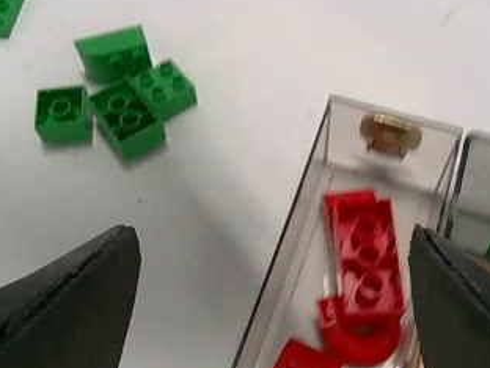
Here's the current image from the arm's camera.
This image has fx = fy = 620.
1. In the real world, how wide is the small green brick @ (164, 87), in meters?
About 0.032 metres
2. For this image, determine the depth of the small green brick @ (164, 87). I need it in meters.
About 0.418 metres
